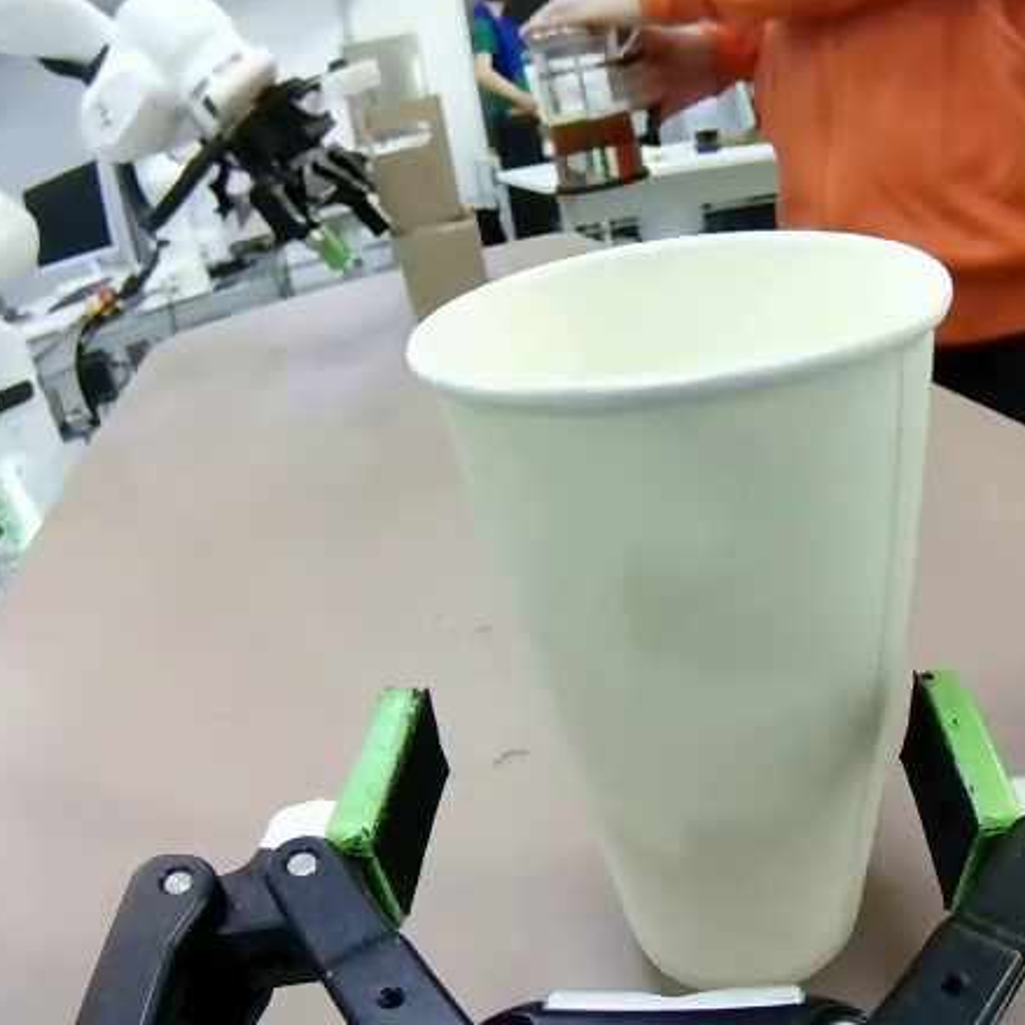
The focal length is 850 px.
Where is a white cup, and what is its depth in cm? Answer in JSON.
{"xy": [687, 419], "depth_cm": 10.0}
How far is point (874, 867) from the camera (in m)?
0.212
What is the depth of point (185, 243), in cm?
217.6
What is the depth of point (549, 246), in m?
1.105
